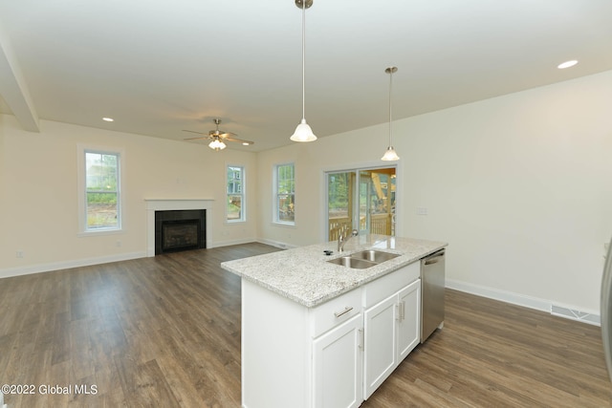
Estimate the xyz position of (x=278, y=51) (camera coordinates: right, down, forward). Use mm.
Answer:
(-255, -1432, 2389)

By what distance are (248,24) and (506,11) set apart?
1937 millimetres

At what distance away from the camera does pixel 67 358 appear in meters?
2.19

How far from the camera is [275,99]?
3.54m

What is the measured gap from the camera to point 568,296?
2.99 meters

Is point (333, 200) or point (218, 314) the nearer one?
point (218, 314)

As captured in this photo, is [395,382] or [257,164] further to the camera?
[257,164]

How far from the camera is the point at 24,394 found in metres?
1.80

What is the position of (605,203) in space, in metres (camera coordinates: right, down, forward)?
(3.26, -0.01, 2.78)

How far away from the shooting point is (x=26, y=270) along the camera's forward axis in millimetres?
4418

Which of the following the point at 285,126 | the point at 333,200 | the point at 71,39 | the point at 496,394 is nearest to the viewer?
the point at 496,394

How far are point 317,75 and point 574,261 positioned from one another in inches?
144

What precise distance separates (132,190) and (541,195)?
23.1ft

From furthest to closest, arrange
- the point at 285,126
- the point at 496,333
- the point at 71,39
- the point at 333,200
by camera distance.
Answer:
the point at 333,200
the point at 285,126
the point at 496,333
the point at 71,39

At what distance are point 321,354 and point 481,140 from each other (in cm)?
366

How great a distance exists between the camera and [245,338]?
1674 mm

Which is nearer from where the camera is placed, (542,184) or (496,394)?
(496,394)

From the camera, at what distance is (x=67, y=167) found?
187 inches

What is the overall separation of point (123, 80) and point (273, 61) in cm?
183

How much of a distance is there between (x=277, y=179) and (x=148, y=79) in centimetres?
435

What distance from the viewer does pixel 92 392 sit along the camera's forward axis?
1840mm

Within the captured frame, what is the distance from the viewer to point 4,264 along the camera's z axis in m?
4.25

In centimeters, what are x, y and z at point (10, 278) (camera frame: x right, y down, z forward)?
(-485, 123, 419)
